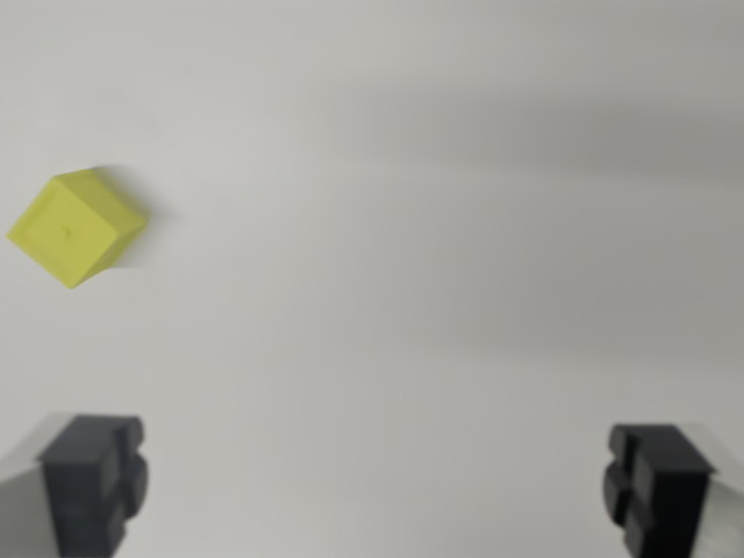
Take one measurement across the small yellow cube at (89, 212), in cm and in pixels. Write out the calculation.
Real size ≈ 8.2 cm
Edges: (43, 267), (118, 180)
Apparent size = √((118 - 43)² + (267 - 180)²) = 115 px
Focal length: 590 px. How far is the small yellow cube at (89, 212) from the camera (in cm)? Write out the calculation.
Distance from the camera = focal length · real size / apparent size = 590 · 8.2 / 115 = 42.1 cm
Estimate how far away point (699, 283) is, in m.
0.458
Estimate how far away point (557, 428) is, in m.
0.488
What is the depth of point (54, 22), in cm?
39.9
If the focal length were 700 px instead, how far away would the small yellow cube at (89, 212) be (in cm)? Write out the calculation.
Distance from the camera = focal length · real size / apparent size = 700 · 8.2 / 115 = 49.9 cm
